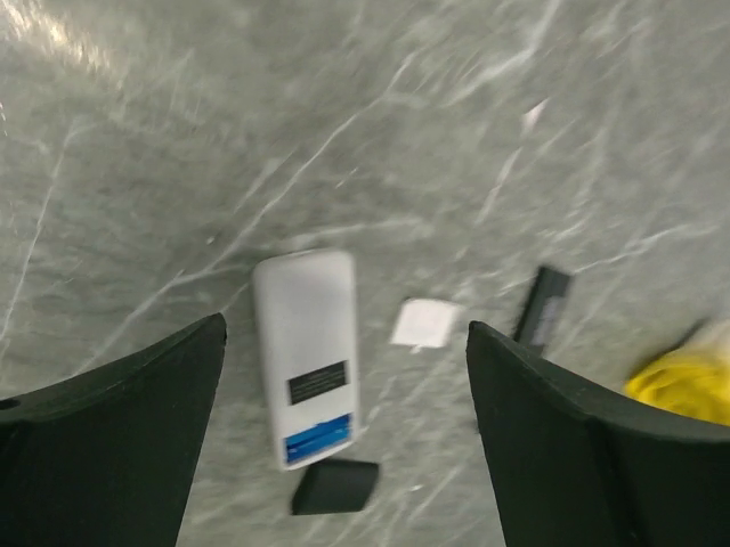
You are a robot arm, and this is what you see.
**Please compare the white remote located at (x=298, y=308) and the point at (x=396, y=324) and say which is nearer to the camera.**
The white remote located at (x=298, y=308).

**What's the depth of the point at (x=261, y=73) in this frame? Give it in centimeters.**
20.6 centimeters.

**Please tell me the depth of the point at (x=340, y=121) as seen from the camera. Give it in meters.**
0.233 meters.

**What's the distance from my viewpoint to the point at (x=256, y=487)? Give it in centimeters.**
27.4 centimeters.

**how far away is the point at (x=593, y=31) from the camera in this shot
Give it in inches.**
12.4 inches.

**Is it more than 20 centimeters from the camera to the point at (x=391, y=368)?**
Yes.

